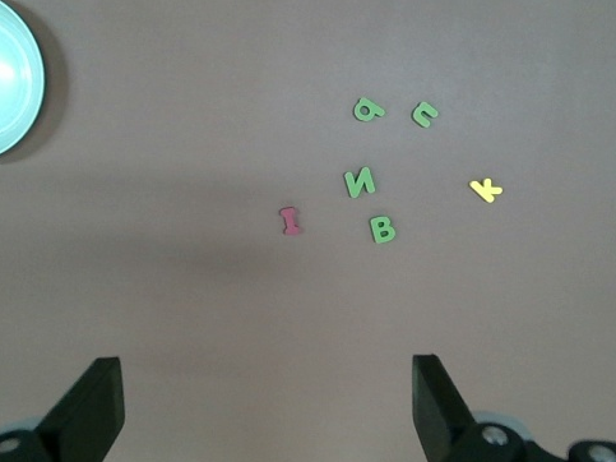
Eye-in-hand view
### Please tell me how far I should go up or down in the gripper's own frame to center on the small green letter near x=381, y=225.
0.039 m down

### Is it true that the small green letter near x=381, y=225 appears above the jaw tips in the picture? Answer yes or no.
Yes

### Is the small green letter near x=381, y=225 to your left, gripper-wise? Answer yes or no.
No

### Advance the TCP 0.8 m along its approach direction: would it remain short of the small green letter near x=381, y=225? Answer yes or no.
No

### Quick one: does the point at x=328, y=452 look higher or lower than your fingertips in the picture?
Lower

